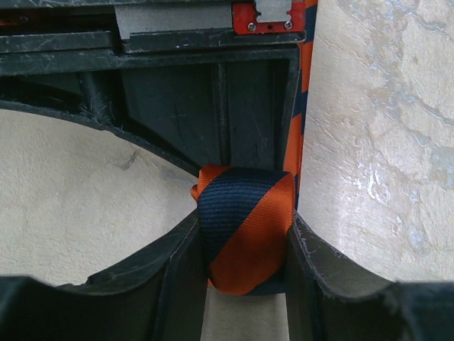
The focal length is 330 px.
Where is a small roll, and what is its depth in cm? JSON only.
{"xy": [244, 230], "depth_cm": 11.7}
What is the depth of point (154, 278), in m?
0.073
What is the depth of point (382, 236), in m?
0.168
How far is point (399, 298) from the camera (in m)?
0.034
